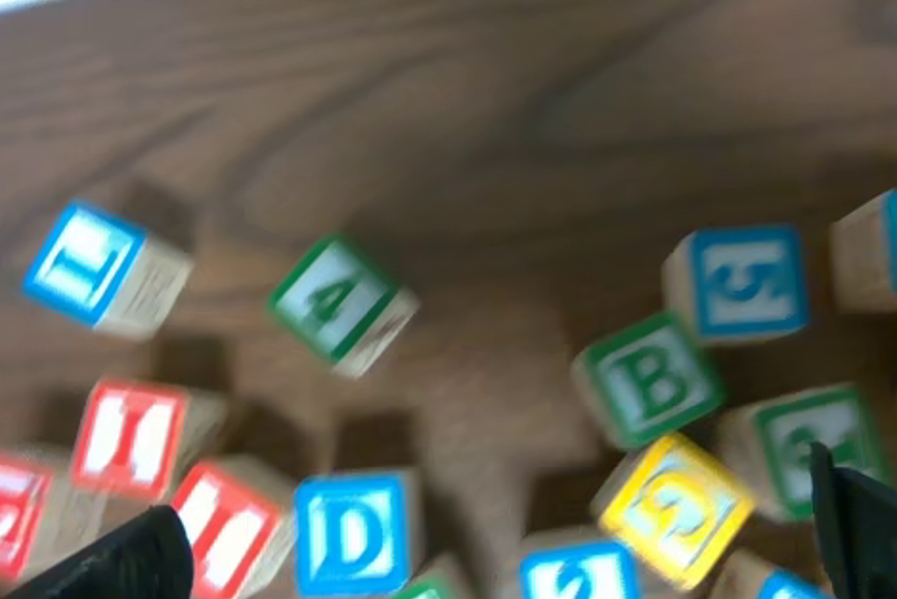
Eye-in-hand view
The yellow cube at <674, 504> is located 8.9cm from the end effector's fingertips.
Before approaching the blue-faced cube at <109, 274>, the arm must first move 11.5cm to the left and 0.5cm up.
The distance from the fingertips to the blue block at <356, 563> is 8.7cm.
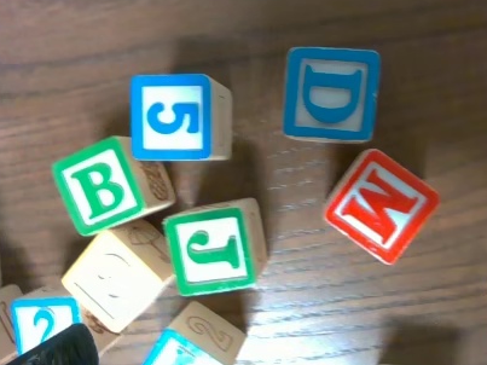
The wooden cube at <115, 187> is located 8.9cm from the end effector's fingertips.
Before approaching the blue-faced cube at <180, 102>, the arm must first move 3.6cm to the left and 4.6cm up.
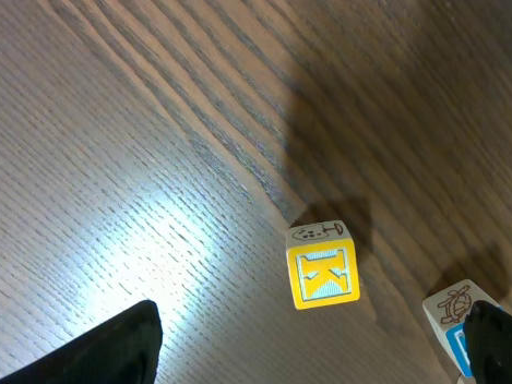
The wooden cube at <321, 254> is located 6.0cm from the end effector's fingertips.
